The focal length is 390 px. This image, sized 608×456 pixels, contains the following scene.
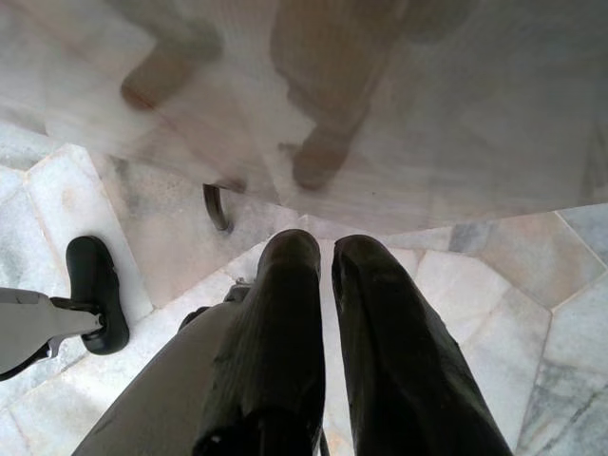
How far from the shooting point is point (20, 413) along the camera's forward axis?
2.111ft

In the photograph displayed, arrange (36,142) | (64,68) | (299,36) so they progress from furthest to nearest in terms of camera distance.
1. (36,142)
2. (64,68)
3. (299,36)

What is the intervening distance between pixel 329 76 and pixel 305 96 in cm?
1.6

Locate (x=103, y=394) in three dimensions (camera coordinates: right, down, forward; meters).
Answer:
(-0.335, 0.291, 0.638)

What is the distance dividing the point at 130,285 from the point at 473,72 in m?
0.657

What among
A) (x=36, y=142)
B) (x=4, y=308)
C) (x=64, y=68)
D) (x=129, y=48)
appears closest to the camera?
(x=129, y=48)

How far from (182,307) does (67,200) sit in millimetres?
257

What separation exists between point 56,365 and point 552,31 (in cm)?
78.2

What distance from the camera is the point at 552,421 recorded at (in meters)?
0.659

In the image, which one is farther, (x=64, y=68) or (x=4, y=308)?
(x=4, y=308)

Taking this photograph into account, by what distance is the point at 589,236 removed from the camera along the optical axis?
641mm

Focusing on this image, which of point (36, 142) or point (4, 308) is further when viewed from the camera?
point (36, 142)

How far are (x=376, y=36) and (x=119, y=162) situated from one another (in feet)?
2.072

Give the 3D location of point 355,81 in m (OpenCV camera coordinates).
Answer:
(0.013, -0.034, 0.093)

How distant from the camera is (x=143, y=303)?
635 mm

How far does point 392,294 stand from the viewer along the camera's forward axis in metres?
0.070

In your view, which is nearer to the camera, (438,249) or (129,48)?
(129,48)

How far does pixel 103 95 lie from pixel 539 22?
0.471ft

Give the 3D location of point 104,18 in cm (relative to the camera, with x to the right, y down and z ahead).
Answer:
(-4.9, -5.0, 9.5)

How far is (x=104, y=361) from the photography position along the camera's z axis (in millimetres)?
637

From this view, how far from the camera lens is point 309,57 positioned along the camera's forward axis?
8.7 centimetres

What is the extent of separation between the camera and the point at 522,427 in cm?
65.9

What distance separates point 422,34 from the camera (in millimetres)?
71
